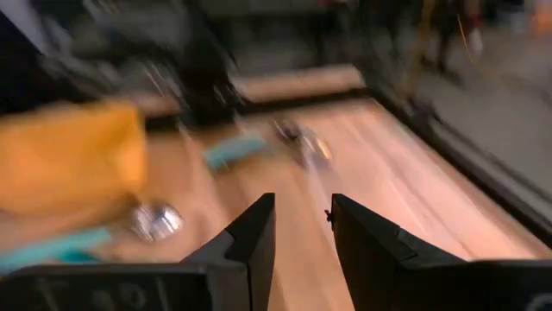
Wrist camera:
How far are the gripper fingertips from the teal handle at column 31, row 255? Answer in a sentence. Measured from the fingertips, the teal handle at column 31, row 255 is 36.8 cm away.
